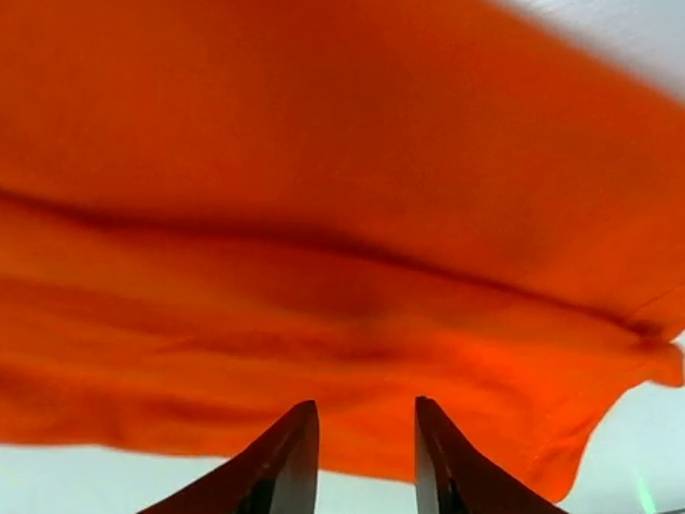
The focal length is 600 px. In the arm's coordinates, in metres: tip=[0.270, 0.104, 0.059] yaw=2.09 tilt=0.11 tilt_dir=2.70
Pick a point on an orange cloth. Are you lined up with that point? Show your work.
Orange cloth: pixel (207, 198)
Spot straight below the gripper: (360, 342)
Error right in the picture ≈ -0.032 m
Error up in the picture ≈ 0.046 m
Picture right, in the arm's axes = (cos(yaw), sin(yaw)) = (cos(2.09), sin(2.09)) = (-0.496, 0.868)
Picture up, in the arm's axes = (-sin(yaw), cos(yaw)) = (-0.868, -0.496)
Move = error right × picture right + error up × picture up = -0.032 × (-0.496, 0.868) + 0.046 × (-0.868, -0.496) = (-0.024, -0.051) m
Goal = tip + move = (0.270, 0.104) + (-0.024, -0.051) = (0.246, 0.053) m
Length of the move = √((-0.024)² + (-0.051)²) = 0.056 m
Lined up (within 0.02 m)? 0.056 ≥ 0.02, so no
